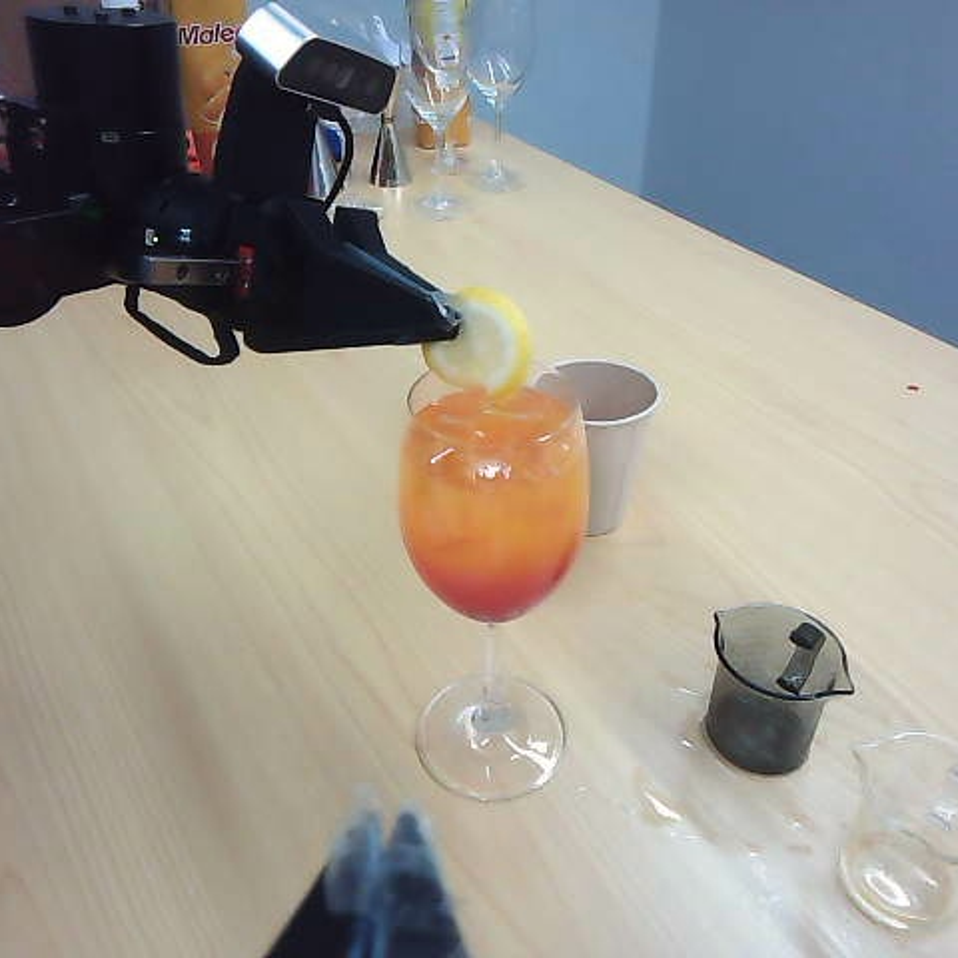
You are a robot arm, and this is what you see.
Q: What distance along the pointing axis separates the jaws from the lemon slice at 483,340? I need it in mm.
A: 263 millimeters
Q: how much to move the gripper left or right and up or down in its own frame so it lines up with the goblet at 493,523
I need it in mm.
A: right by 12 millimeters, down by 106 millimeters
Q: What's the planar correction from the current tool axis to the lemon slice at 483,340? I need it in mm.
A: right by 7 millimeters, down by 56 millimeters
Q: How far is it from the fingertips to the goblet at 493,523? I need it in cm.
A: 23.6 centimeters
